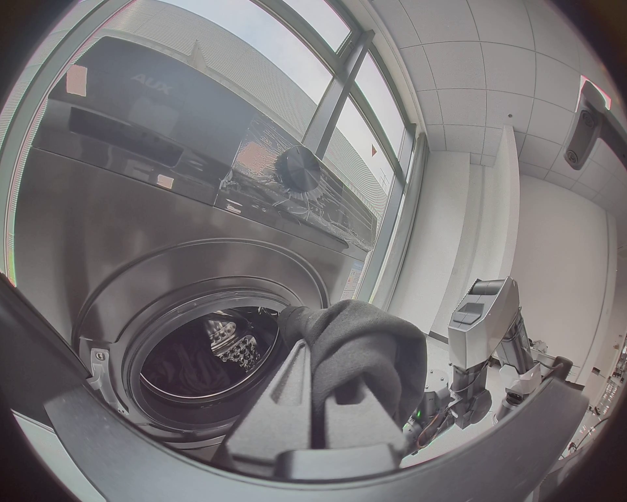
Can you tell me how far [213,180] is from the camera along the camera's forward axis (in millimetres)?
135

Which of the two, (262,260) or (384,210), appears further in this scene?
(384,210)

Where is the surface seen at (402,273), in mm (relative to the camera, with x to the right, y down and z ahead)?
(1261, 318, 2238)

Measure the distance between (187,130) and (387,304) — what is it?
2.440m

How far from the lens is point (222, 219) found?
15.5 centimetres

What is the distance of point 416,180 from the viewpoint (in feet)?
6.853

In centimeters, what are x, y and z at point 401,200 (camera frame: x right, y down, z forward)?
(124.0, -70.9, 217.4)

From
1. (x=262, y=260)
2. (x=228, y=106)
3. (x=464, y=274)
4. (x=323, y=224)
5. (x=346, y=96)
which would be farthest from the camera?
(x=464, y=274)

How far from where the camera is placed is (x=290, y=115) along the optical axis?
822 millimetres

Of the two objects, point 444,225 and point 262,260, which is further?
point 444,225

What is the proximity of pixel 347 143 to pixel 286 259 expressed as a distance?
4.337 ft

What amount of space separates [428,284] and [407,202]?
117.7 cm

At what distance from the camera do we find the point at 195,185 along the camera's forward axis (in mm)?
126

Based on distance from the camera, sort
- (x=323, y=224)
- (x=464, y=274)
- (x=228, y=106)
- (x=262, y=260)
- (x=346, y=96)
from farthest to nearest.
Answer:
(x=464, y=274)
(x=346, y=96)
(x=323, y=224)
(x=262, y=260)
(x=228, y=106)

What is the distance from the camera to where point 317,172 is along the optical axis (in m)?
0.214

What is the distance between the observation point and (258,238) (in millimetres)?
192

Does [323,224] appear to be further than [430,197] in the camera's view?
No

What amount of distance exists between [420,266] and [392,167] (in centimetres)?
137.9

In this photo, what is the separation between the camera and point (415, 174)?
6.823 feet

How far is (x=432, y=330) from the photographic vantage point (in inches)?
79.50

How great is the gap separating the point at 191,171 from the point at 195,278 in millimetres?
106

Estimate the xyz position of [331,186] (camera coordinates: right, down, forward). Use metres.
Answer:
(0.028, -0.102, 0.260)

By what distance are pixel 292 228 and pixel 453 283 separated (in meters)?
2.705
